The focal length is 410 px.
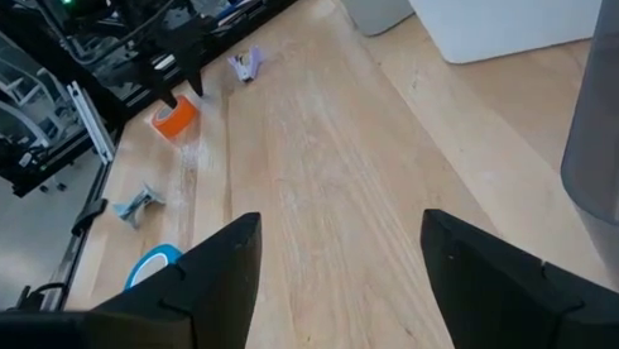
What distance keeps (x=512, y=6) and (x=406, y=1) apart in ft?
0.516

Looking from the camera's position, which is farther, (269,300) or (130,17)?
(130,17)

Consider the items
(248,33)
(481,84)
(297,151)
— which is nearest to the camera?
(481,84)

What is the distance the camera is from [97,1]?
477mm

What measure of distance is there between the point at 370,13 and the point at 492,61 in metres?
0.149

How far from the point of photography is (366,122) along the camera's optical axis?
1.204 feet

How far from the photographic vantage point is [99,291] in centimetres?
43.1

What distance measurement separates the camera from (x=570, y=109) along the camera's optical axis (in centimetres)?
26.5

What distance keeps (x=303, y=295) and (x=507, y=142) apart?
0.174 meters

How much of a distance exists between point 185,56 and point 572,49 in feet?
1.541

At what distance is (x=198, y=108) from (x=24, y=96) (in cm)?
367.4

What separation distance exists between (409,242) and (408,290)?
0.109 ft

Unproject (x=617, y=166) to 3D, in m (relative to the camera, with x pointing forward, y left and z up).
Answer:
(0.220, -0.165, 0.005)

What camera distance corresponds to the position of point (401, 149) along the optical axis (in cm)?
32.4

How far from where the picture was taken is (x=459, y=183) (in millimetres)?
276

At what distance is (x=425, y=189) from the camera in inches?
11.34

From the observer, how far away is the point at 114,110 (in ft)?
2.361

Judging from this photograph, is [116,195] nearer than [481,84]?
No

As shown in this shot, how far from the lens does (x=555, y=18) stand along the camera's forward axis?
28.0 centimetres

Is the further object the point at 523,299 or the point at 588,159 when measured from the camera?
the point at 588,159

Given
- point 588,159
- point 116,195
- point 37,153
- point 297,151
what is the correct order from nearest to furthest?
point 588,159, point 297,151, point 116,195, point 37,153

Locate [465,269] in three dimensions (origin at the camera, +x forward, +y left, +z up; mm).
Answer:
(84, -31, -19)

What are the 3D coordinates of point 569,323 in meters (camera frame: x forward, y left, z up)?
(0.057, -0.035, -0.020)
